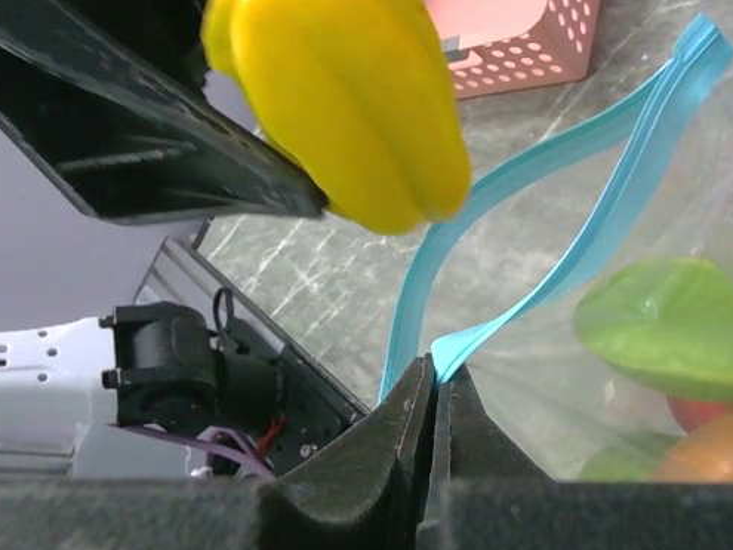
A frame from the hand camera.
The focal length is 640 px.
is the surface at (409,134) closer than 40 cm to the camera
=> yep
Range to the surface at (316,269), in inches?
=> Looks like 23.6 in.
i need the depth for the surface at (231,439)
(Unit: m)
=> Its depth is about 0.575 m.
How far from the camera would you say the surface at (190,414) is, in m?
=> About 0.489 m.
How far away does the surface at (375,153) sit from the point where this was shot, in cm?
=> 16.0 cm from the camera.
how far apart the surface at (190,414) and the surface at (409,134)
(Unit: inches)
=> Approximately 15.1 in.
